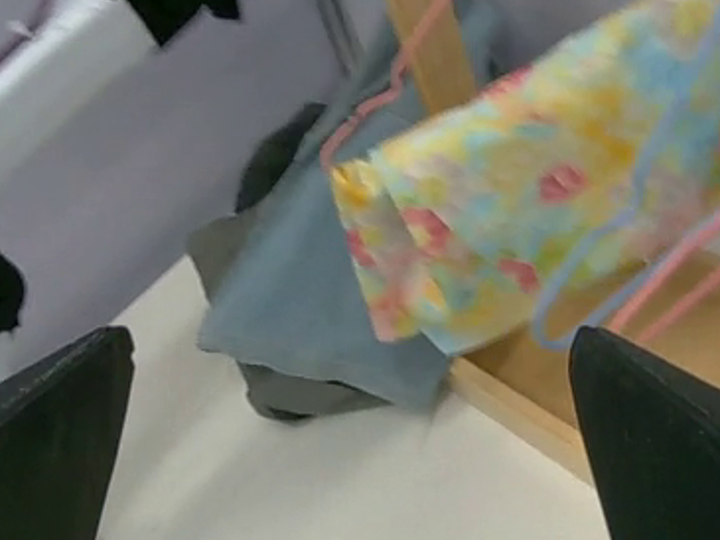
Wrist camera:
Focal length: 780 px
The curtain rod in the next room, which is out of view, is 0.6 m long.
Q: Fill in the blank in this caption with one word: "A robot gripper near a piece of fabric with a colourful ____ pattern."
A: Floral
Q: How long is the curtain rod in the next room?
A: The curtain rod is 0.6 m long.
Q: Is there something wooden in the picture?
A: Yes, there is.
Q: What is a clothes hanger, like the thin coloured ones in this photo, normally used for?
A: It is used for hanging up clothes.
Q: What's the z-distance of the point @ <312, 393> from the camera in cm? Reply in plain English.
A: The camera is 73.5cm from the point @ <312, 393>.
